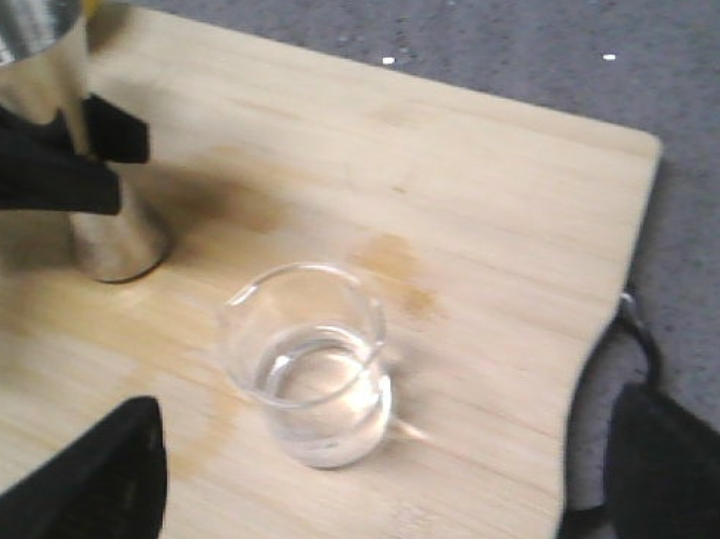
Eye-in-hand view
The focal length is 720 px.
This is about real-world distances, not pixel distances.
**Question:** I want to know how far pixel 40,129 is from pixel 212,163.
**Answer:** 10 cm

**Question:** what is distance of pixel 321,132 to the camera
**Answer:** 34 cm

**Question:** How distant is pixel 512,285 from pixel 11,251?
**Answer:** 21 cm

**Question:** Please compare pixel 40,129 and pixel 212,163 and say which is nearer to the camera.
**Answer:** pixel 40,129

